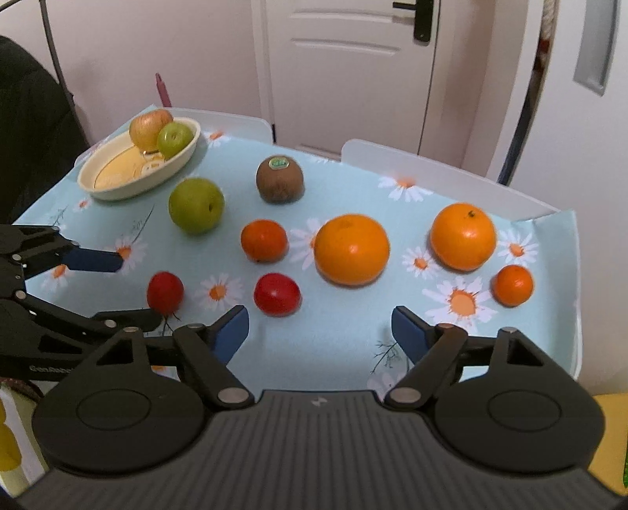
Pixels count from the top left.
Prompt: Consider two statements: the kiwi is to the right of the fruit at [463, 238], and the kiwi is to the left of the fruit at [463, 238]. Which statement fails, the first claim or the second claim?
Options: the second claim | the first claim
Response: the first claim

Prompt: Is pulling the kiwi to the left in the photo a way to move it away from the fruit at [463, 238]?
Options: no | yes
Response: yes

